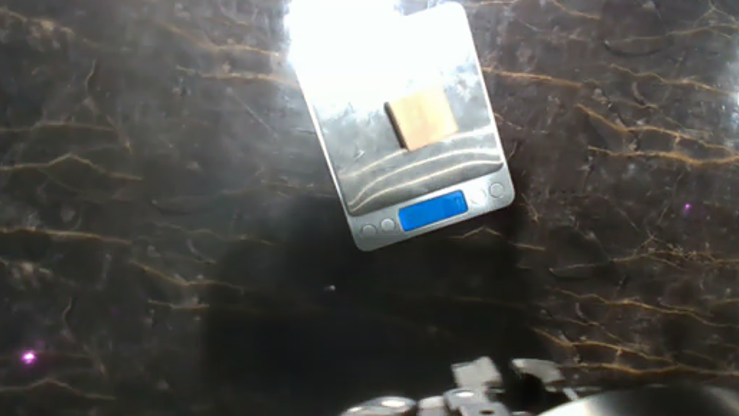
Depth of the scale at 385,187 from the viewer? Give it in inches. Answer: About 16 inches.
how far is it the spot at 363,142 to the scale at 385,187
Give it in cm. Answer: About 3 centimeters.
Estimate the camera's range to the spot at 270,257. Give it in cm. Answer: About 41 centimeters.
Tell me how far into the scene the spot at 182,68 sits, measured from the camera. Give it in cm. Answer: About 39 centimeters.
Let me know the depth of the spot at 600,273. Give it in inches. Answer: About 17 inches.
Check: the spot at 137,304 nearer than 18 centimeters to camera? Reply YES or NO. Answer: NO.
